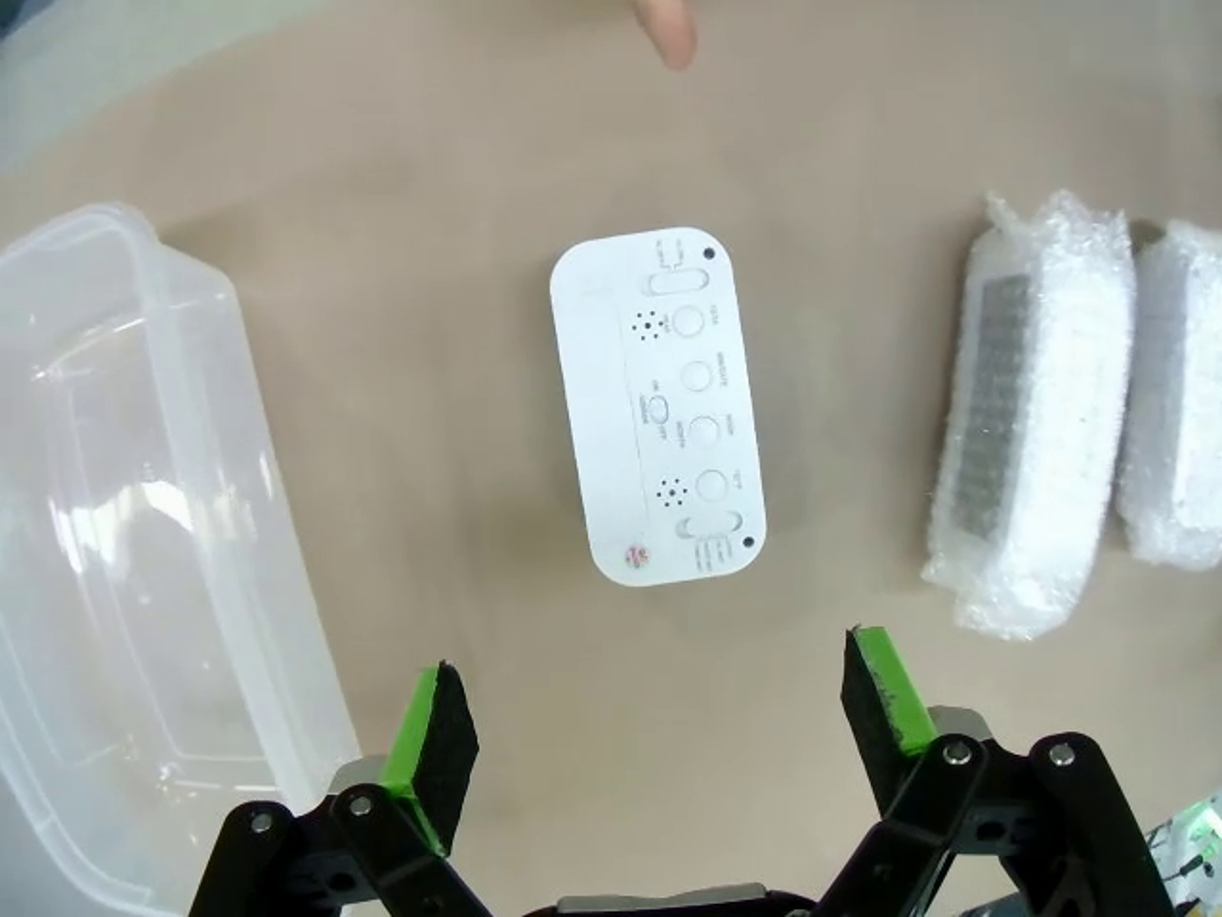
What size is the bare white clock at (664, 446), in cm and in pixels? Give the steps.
Real size: about 13.5 cm
Edge pixels: (634, 233), (684, 581)
Apparent size = sqrt((684 - 634)^2 + (581 - 233)^2) = 352 px
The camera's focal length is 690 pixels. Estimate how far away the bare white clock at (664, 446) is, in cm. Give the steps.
Distance = focal length * real size / apparent size = 690 * 13.5 / 352 = 26.5 cm
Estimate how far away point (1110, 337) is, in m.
0.22
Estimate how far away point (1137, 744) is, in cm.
32.7
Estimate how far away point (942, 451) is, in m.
0.29
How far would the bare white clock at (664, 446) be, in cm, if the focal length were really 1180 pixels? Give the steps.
Distance = focal length * real size / apparent size = 1180 * 13.5 / 352 = 45.3 cm
